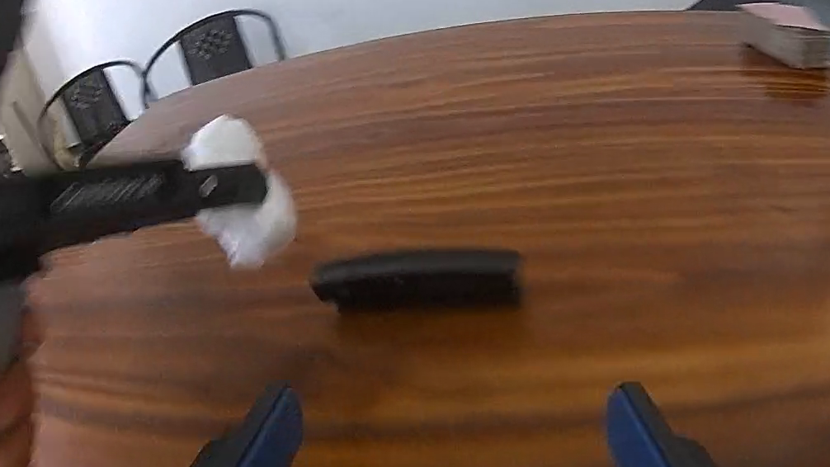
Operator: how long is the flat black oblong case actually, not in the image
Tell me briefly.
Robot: 10.2 cm, roughly.
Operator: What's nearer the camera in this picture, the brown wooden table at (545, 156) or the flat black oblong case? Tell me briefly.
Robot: The flat black oblong case.
